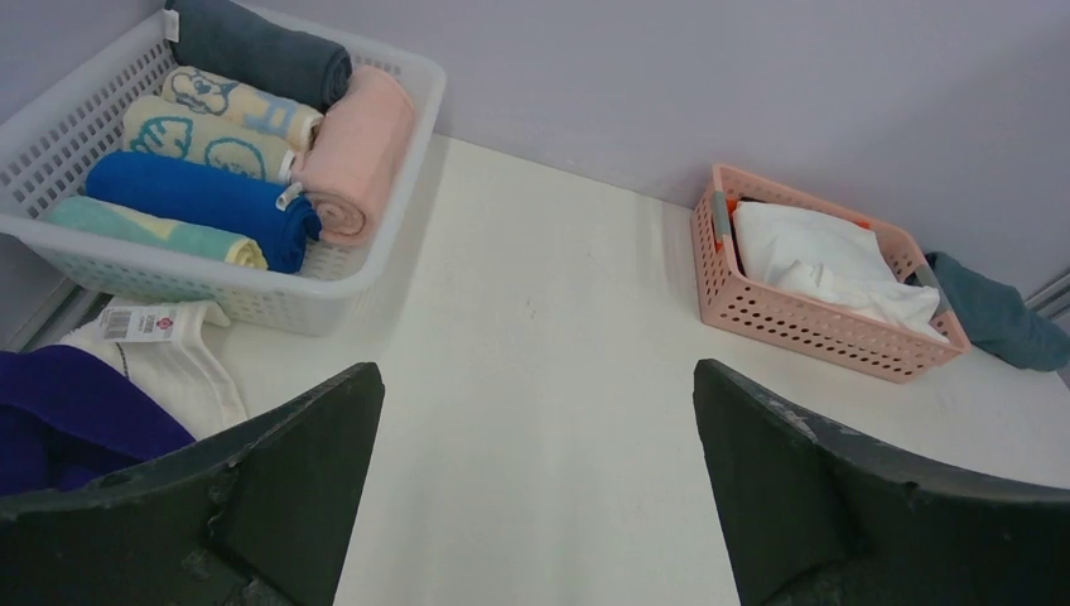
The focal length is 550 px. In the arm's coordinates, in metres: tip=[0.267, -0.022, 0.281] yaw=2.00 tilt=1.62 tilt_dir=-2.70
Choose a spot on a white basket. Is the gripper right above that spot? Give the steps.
White basket: at (189, 284)
Going straight down, the gripper lands: below the image
Error right in the image ≈ -0.185 m
Error up in the image ≈ 0.172 m
Image right, in the arm's axes = (cos(yaw), sin(yaw)) = (cos(2.00), sin(2.00)) = (-0.416, 0.909)
Image up, in the arm's axes = (-sin(yaw), cos(yaw)) = (-0.909, -0.416)
Move = error right · image right + error up · image up = -0.185 · (-0.416, 0.909) + 0.172 · (-0.909, -0.416) = (-0.079, -0.240) m
Goal = tip + move = (0.267, -0.022) + (-0.079, -0.240) = (0.188, -0.262) m
Distance to move = √((-0.079)² + (-0.240)²) = 0.253 m
Lined up (within 0.02 m)? 0.253 ≥ 0.02, so no
